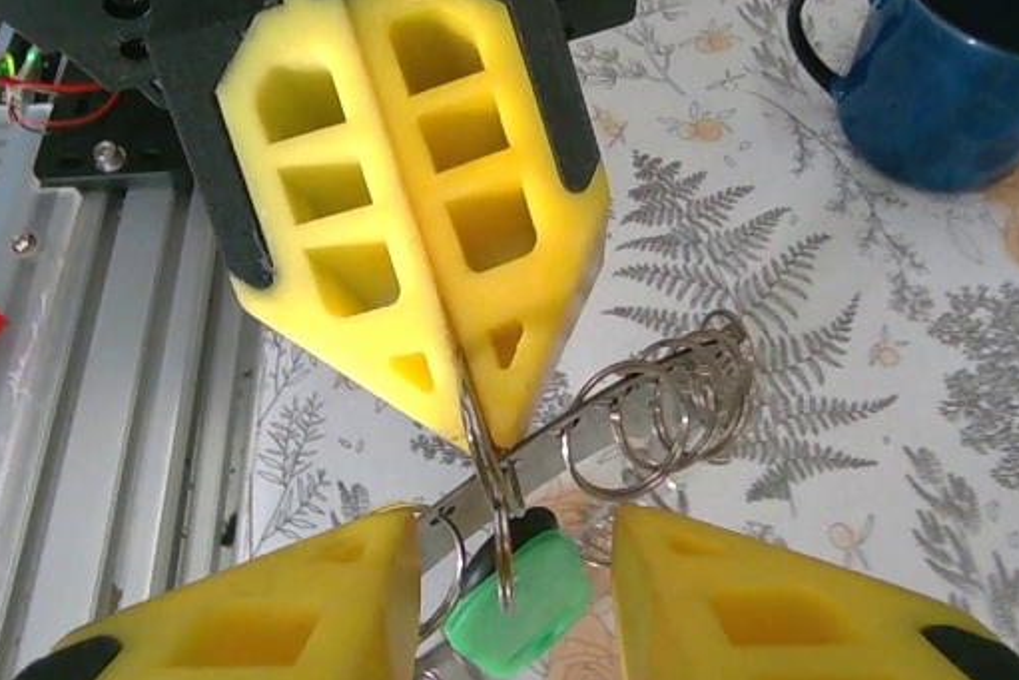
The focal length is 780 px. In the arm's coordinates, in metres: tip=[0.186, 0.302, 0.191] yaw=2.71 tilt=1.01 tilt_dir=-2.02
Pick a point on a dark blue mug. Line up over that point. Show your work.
Dark blue mug: at (1004, 10)
Spot straight below the gripper: (504, 672)
Offset right in the picture ≈ 0.216 m
Offset up in the picture ≈ 0.239 m
Picture right, in the arm's axes = (cos(yaw), sin(yaw)) = (cos(2.71), sin(2.71)) = (-0.908, 0.418)
Picture up, in the arm's axes = (-sin(yaw), cos(yaw)) = (-0.418, -0.908)
Move = offset right · picture right + offset up · picture up = 0.216 · (-0.908, 0.418) + 0.239 · (-0.418, -0.908) = (-0.296, -0.127) m
Target = tip + move = (0.186, 0.302) + (-0.296, -0.127) = (-0.110, 0.175) m
Length of the move = √((-0.296)² + (-0.127)²) = 0.322 m
Lined up to begin with (within 0.02 m)? 0.322 ≥ 0.02, so no
